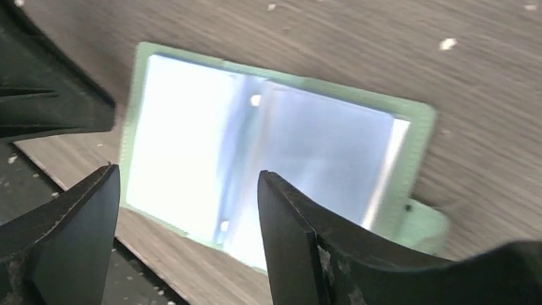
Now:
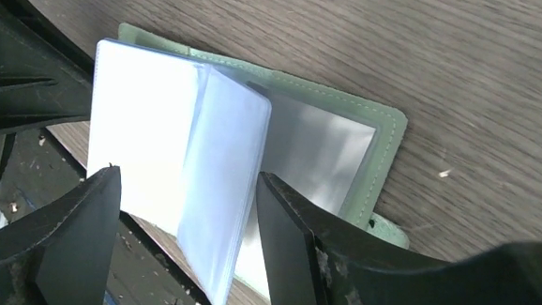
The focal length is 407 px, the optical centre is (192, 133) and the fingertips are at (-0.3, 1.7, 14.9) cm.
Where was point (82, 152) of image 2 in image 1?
[57, 168]
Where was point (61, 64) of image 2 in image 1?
[64, 76]
